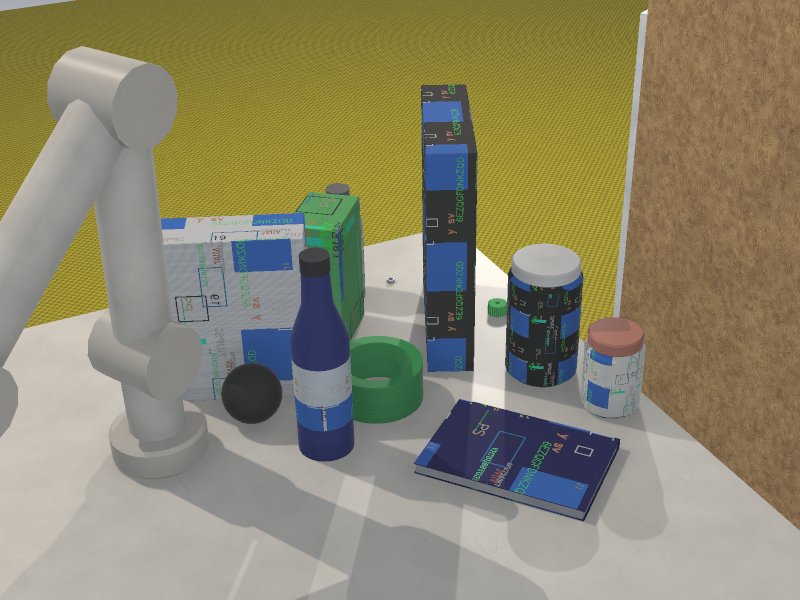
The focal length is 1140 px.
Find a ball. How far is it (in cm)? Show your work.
Pixel: (251, 393)
Endpoints: (221, 393), (282, 393)
Size in pixels = 282 - 221 = 61 px
True size ≈ 6.5 cm
Distance from the camera = focal length · true size / size in pixels = 1140 · 6.5 / 61 = 121.5 cm
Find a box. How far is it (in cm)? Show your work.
Pixel: (236, 292)
Endpoints: (233, 216), (239, 365)
Size in pixels = √((239 - 233)² + (365 - 216)²) = 149 px
True size ≈ 16.7 cm
Distance from the camera = focal length · true size / size in pixels = 1140 · 16.7 / 149 = 127.8 cm
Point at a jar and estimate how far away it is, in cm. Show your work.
Pixel: (543, 315)
Endpoints: (539, 386), (547, 244)
Size in pixels = √((547 - 539)² + (386 - 244)²) = 142 px
True size ≈ 16.2 cm
Distance from the camera = focal length · true size / size in pixels = 1140 · 16.2 / 142 = 130.1 cm
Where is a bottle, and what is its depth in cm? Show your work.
Pixel: (321, 365)
Endpoints: (291, 356), (349, 353)
Size in pixels = √((349 - 291)² + (356 - 353)²) = 58 px
True size ≈ 5.9 cm
Distance from the camera = focal length · true size / size in pixels = 1140 · 5.9 / 58 = 116.0 cm
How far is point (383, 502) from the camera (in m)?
1.140
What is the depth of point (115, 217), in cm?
104.8
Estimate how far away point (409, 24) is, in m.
4.956
